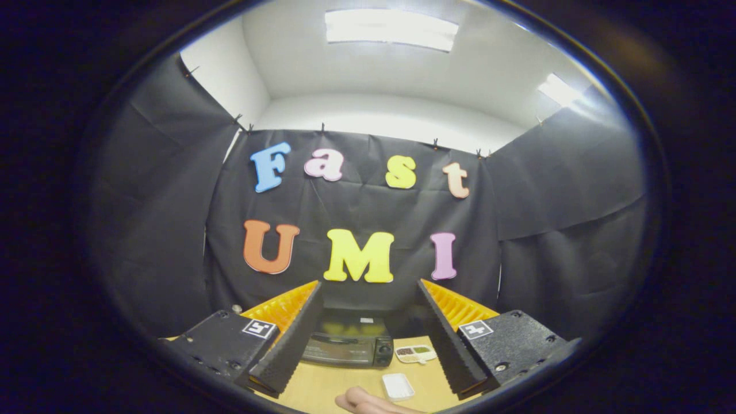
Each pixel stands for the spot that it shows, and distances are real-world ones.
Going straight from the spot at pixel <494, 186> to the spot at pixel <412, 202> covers 65.2 centimeters.
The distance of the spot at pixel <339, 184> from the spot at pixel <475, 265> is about 94.6 centimeters.
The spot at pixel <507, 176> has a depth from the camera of 98.4 centimeters.
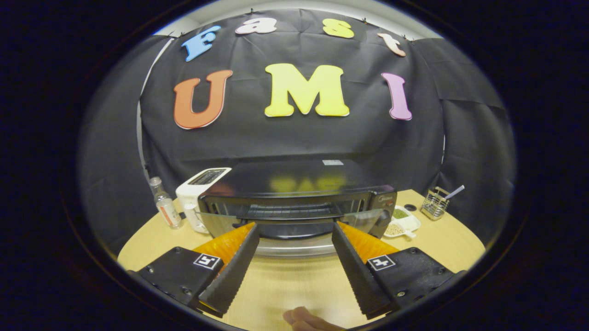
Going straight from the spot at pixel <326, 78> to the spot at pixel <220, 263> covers 69.9 centimeters.
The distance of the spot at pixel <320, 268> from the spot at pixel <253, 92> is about 68.2 centimeters.
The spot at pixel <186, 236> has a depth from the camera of 28.8 centimeters.
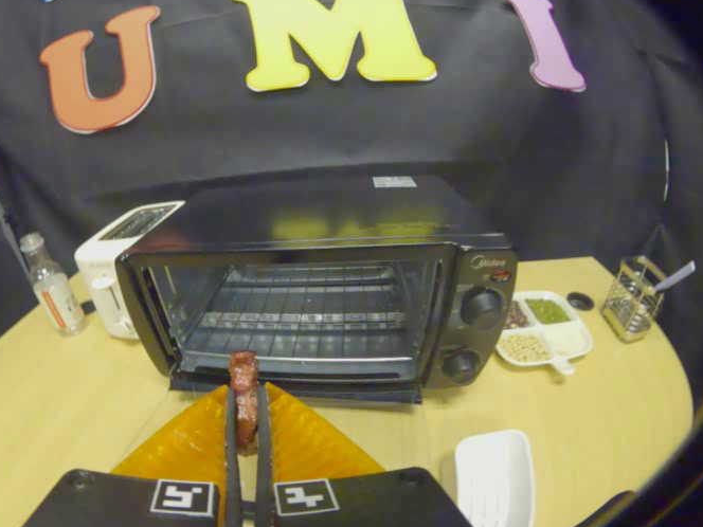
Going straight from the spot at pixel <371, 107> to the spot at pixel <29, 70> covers 77.7 centimeters.
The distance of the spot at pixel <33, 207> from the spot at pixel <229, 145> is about 53.7 centimeters.
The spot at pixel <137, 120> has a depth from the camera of 49.8 centimeters.
